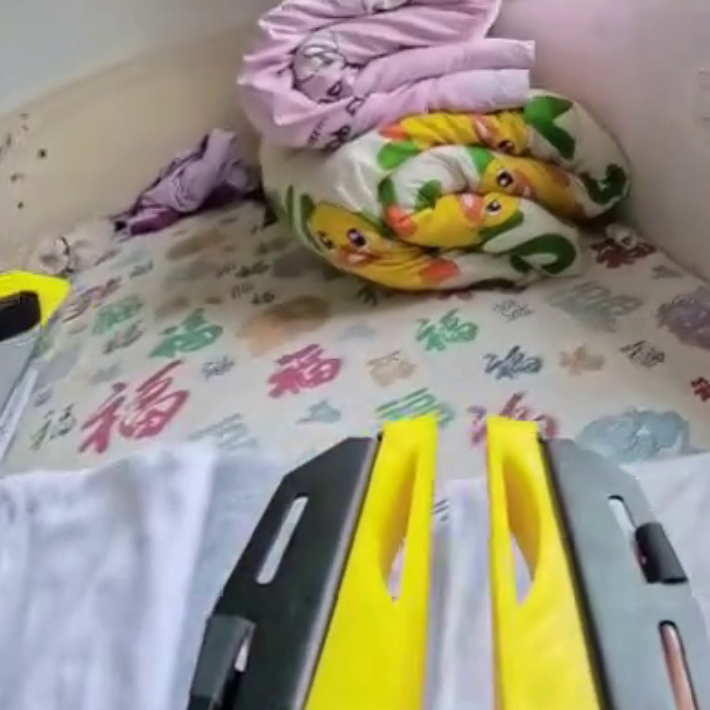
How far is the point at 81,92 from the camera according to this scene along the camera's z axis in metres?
2.227

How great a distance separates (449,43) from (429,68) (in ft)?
0.294

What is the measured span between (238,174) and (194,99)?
0.533 m

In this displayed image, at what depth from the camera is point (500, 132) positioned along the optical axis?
3.777ft

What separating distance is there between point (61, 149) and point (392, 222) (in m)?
2.072

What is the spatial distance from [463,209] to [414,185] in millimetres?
125

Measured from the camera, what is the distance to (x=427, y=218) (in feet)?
3.668

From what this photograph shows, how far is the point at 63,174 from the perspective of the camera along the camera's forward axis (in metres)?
2.345

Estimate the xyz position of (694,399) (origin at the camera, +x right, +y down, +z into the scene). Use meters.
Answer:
(0.579, 0.062, 0.760)

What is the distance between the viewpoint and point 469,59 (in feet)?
3.671

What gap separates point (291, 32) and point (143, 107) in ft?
5.261

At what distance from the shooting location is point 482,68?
3.728 feet

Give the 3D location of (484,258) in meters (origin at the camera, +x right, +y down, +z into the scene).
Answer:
(0.296, -0.232, 1.194)

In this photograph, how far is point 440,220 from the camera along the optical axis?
112.4 centimetres

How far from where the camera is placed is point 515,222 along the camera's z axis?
1156 millimetres

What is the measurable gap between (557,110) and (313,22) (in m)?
0.634

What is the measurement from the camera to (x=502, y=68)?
114.3cm

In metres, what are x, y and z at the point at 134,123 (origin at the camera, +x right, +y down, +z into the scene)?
(-1.073, -1.108, 2.312)
